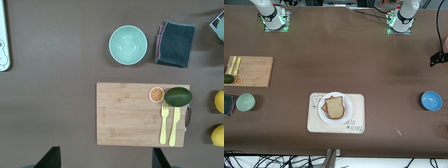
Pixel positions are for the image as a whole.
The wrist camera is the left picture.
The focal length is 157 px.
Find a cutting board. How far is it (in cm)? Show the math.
Location: (141, 114)
Edge pixels: (141, 146), (143, 83)
Size in pixels = sqrt((143 - 141)**2 + (146 - 83)**2) = 63 px
True size ~ 23.8 cm
Distance = focal length * true size / size in pixels = 157 * 23.8 / 63 = 59.3 cm
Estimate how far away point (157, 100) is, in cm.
55.6
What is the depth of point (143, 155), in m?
0.616
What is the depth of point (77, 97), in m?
0.583
